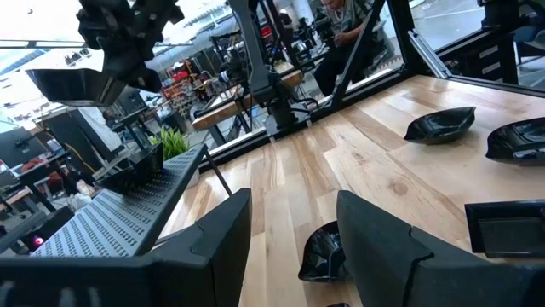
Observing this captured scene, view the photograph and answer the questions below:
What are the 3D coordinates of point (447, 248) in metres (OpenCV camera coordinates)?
(0.040, 0.022, 0.064)

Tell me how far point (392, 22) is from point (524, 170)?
20.93 inches

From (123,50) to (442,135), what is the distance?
1.596 ft

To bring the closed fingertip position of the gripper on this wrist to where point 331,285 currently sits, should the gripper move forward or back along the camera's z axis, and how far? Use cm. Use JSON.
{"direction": "forward", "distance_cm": 16.6}

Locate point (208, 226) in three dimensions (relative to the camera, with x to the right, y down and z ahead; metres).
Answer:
(-0.017, 0.018, 0.072)

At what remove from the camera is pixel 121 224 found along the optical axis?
0.328m

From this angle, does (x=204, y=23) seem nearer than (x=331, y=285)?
No

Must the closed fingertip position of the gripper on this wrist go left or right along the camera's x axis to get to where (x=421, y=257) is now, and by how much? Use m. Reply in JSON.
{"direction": "right", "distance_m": 0.022}

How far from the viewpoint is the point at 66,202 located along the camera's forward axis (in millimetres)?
2835

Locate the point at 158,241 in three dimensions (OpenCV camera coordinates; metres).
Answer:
(-0.219, 0.163, 0.520)

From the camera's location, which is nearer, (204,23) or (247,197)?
(247,197)

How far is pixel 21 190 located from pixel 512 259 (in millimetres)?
3798

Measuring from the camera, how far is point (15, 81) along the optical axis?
3554 millimetres

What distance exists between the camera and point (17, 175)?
2787 mm

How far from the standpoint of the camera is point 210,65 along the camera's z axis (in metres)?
3.760

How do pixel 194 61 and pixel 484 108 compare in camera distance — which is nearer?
pixel 484 108

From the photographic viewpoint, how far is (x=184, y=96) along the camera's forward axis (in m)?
3.644

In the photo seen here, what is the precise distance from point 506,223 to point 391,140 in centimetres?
23.7

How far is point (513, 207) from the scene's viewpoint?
25.2 cm

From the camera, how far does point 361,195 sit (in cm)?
37.6

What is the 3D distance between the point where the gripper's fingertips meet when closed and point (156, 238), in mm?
232

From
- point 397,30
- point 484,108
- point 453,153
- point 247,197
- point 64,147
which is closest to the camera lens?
point 247,197

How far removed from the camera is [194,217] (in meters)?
0.543

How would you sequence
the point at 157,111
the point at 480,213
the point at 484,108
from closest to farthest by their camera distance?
the point at 480,213 → the point at 484,108 → the point at 157,111

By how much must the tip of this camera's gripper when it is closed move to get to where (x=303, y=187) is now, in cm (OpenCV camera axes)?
(3.8, 3.3, 35.1)

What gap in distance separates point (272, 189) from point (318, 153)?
121 mm

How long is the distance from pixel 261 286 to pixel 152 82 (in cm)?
36.8
